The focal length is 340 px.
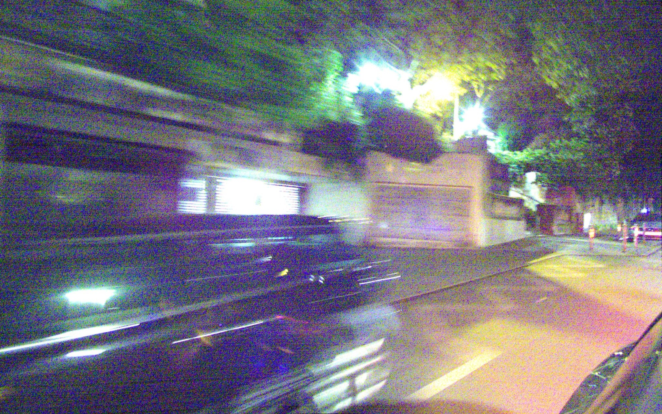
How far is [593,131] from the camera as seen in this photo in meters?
21.1

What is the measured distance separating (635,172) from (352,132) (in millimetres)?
28119

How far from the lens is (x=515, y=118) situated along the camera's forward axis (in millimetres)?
29159

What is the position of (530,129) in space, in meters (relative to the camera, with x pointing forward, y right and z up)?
(25.07, 14.90, 5.17)

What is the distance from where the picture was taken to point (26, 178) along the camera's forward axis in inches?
230

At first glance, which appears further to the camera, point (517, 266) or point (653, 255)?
point (653, 255)

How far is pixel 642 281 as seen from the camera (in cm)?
702

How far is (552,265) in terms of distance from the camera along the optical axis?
9067mm

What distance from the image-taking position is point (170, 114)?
5.26 meters

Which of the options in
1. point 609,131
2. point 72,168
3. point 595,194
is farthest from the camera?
point 595,194

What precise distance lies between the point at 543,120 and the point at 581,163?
6.50 meters

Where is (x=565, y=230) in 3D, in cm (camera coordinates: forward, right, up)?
(1815, 1266, -139)

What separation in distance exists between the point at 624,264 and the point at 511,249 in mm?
3057

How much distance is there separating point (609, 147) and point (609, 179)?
2.76 meters

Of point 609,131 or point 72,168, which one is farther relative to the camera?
point 609,131

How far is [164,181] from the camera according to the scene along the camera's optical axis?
727cm

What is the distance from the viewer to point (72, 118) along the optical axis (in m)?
5.97

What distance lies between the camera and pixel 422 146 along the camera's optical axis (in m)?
11.7

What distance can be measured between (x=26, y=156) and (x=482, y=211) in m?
12.3

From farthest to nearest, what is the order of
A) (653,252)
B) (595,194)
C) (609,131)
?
(595,194), (609,131), (653,252)

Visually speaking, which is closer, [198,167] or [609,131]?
[198,167]

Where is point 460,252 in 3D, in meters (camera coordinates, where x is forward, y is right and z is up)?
(11.07, 4.34, -1.52)

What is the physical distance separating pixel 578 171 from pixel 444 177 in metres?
12.0
